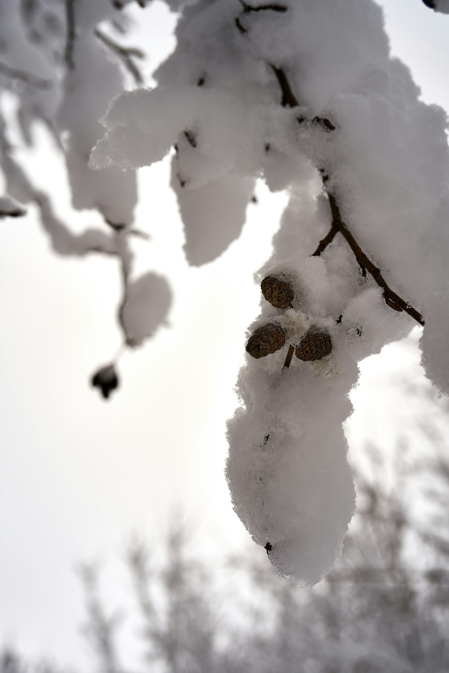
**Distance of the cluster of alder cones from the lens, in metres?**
Roughly 0.185 m from the viewpoint.

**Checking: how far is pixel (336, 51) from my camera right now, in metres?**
Close to 0.319 m.

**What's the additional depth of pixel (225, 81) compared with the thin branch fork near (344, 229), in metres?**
Just about 0.094 m.

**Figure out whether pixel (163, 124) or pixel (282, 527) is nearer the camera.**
Looks like pixel (282, 527).

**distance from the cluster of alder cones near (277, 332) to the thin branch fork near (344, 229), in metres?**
About 0.078 m.

